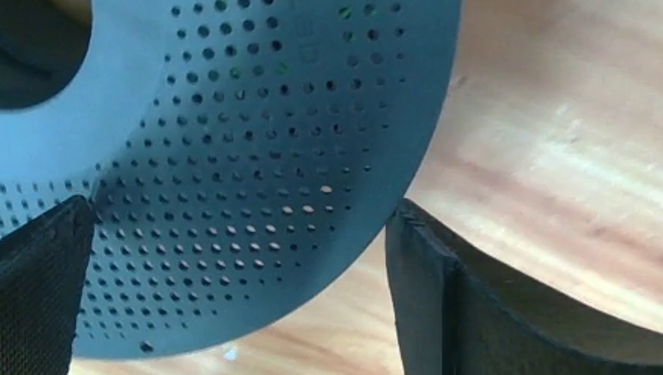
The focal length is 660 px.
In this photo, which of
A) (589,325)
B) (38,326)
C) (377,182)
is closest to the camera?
(589,325)

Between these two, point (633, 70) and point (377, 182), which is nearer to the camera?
point (377, 182)

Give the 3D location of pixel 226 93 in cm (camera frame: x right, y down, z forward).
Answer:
(-2.2, -1.9, 13.0)

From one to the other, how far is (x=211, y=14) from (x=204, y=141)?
2.8cm

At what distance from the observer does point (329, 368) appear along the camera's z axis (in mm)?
255

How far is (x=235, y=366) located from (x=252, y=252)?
12.9 cm

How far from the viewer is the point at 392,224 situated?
14.2 centimetres

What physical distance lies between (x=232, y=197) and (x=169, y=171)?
0.01 m

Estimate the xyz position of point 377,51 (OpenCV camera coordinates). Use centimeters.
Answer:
(0.8, -2.6, 12.3)

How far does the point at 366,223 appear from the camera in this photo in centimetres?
14.1

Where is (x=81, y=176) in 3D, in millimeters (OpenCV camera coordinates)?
(-57, -3, 144)

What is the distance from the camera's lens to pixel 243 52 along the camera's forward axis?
126 mm

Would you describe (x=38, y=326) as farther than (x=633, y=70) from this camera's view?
No

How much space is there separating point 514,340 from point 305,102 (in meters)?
0.07

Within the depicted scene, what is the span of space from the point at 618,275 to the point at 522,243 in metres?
0.03

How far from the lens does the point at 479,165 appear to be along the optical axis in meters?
0.20

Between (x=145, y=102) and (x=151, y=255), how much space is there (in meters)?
0.04

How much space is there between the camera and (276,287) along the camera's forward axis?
6.01 inches

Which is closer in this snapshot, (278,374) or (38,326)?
(38,326)

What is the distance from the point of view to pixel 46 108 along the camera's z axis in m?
0.14

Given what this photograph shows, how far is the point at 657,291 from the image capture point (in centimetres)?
21.7

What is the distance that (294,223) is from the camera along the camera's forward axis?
0.473 ft

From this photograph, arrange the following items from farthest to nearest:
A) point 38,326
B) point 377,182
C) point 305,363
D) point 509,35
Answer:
point 305,363, point 509,35, point 377,182, point 38,326
